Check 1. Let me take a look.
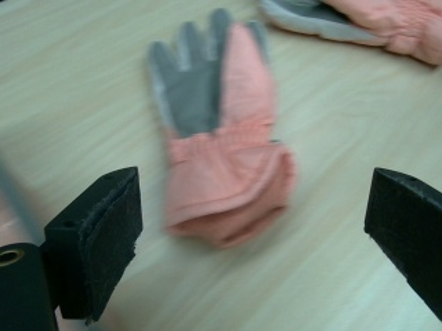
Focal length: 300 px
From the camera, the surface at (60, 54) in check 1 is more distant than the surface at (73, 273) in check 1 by 238 mm.
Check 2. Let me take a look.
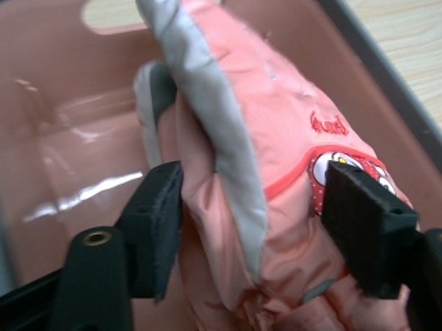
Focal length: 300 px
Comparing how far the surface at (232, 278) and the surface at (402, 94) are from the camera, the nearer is the surface at (232, 278).
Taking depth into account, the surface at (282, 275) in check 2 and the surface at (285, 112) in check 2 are 53 mm apart.
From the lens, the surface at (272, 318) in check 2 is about 90 mm away.
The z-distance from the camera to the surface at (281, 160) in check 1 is 206 mm.
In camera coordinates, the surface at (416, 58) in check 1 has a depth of 312 mm.
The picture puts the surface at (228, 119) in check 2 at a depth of 89 mm.
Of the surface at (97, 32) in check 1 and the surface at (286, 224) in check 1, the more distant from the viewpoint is the surface at (97, 32) in check 1.
